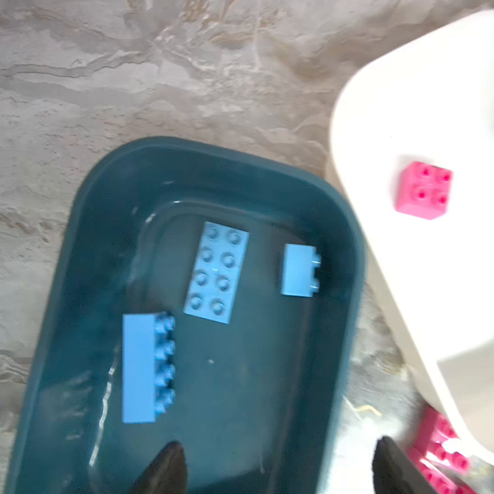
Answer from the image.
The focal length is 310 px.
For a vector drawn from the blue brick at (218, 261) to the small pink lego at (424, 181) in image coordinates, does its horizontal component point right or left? Right
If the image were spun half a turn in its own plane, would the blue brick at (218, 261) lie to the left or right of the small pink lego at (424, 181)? Right
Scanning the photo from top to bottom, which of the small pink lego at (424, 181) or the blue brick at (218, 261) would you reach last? The blue brick
